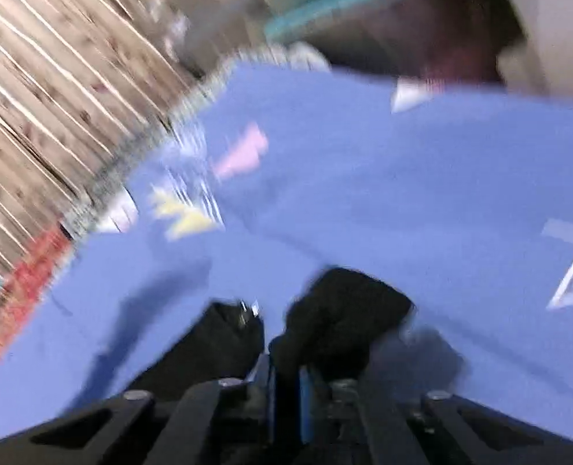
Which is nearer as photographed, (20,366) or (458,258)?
(458,258)

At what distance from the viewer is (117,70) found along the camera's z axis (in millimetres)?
1228

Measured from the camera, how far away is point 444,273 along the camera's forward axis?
0.29m

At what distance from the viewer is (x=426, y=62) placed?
0.51 m

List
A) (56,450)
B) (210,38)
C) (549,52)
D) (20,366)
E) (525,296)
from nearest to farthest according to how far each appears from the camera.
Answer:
(56,450)
(525,296)
(549,52)
(20,366)
(210,38)

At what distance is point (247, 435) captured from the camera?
0.09m

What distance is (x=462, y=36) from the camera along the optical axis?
462 millimetres

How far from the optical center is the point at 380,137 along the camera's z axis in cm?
44.2

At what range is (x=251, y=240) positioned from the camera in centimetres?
47.2

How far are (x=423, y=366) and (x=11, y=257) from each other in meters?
1.36

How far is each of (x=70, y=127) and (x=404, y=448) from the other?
1385 mm

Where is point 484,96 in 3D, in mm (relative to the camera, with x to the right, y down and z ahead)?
(201, -141, 394)

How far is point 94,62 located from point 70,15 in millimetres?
184

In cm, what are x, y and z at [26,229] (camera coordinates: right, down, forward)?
(-82.9, -2.1, 120.7)

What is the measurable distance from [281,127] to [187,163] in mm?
153

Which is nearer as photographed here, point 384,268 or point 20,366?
point 384,268

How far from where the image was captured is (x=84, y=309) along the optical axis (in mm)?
567

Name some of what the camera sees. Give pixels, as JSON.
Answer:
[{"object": "pants", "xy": [342, 318]}]
